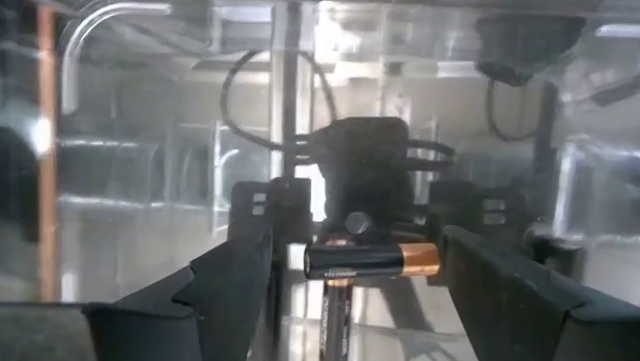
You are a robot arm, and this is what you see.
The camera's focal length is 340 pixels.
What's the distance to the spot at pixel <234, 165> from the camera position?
approximately 12.2cm
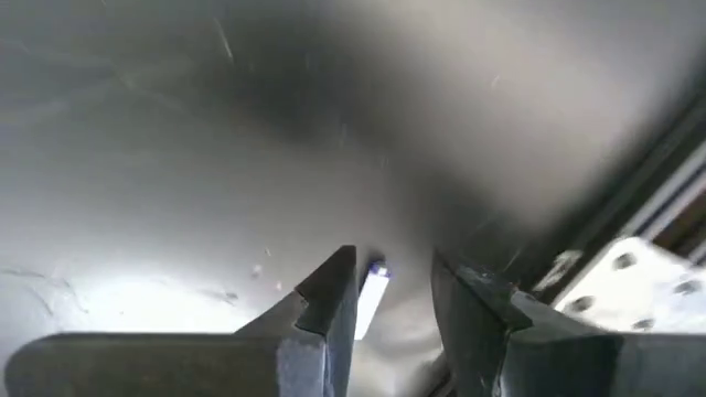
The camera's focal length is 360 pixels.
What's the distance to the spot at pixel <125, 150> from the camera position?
approximately 13.0cm
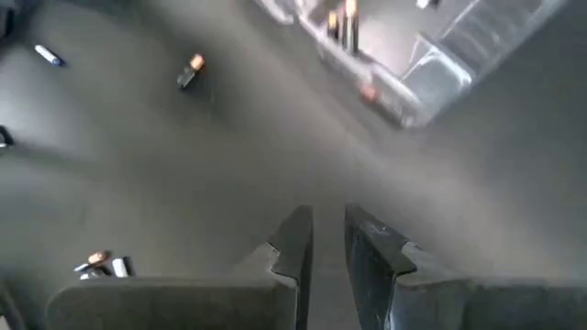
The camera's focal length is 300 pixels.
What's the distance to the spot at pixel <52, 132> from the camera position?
approximately 39.0cm
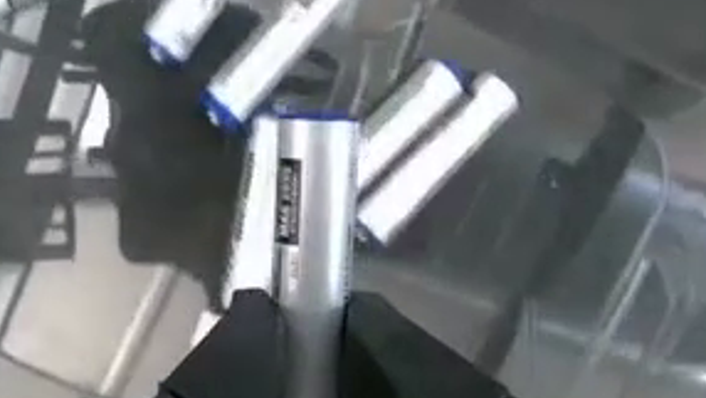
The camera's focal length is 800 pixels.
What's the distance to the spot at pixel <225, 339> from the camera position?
approximately 8.6cm
